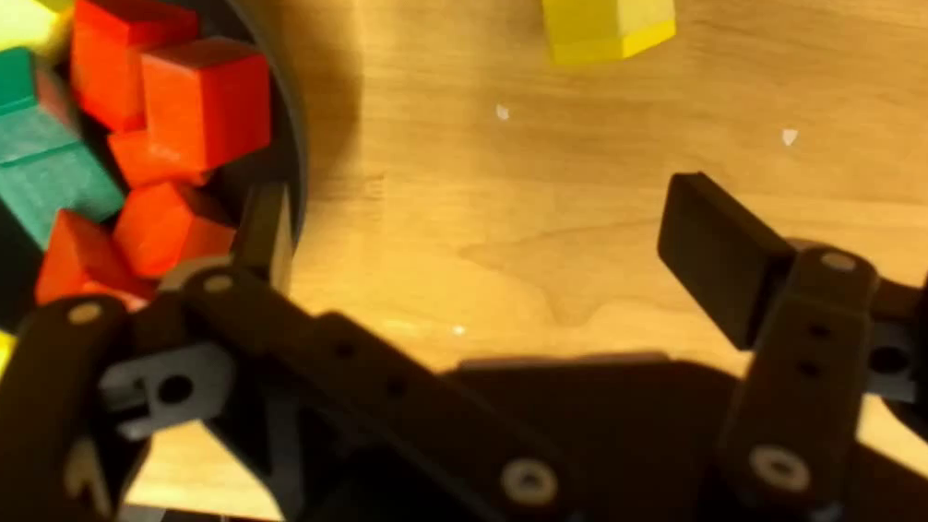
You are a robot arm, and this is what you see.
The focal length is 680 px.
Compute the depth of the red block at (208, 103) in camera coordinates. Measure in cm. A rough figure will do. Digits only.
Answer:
22
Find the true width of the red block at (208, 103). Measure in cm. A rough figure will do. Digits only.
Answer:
4
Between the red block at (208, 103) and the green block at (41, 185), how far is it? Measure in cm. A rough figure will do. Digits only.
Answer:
8
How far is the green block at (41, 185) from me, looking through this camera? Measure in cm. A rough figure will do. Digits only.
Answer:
25
